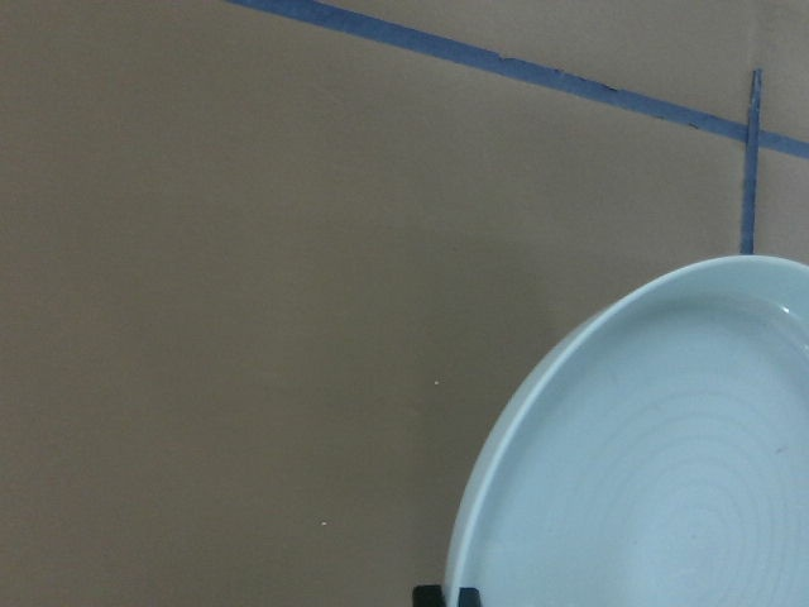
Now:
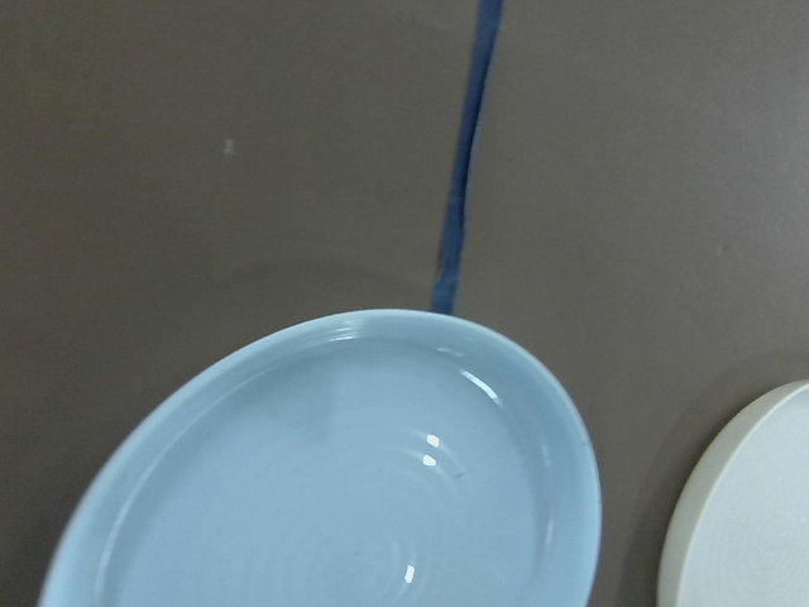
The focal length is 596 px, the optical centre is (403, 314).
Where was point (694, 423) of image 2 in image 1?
out of view
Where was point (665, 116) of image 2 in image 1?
out of view
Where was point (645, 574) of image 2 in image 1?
out of view
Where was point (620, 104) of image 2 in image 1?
out of view
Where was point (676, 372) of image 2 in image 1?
out of view
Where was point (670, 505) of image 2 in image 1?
out of view
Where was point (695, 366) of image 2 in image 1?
out of view
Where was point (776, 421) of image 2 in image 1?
out of view
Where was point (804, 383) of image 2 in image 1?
out of view
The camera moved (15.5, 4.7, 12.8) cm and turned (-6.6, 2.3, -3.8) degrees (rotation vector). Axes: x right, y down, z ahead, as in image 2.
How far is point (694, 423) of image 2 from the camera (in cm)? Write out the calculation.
Match in image 1: out of view, so can't triangulate
Depth by eye ≈ 27.5 cm
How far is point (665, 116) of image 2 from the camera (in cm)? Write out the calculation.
Match in image 1: out of view, so can't triangulate
Depth by eye ≈ 24.7 cm
